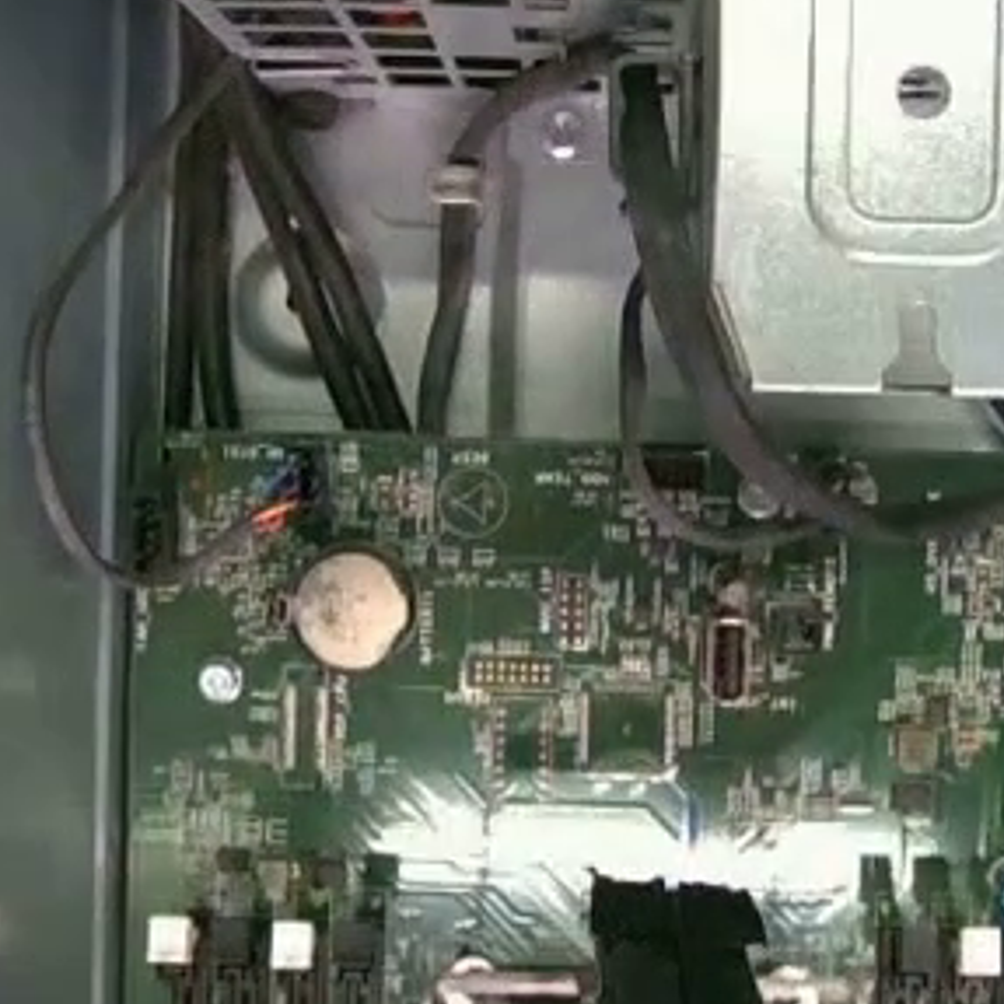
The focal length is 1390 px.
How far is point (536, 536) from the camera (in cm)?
24.7
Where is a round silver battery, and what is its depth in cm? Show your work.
Pixel: (344, 596)
Edge pixels: (308, 649), (397, 560)
Apparent size = √((397 - 308)² + (649 - 560)²) = 126 px
True size ≈ 2.2 cm
Depth = focal length × true size / apparent size = 1390 × 2.2 / 126 = 24.3 cm
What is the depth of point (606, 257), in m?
0.260
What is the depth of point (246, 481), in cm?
24.7
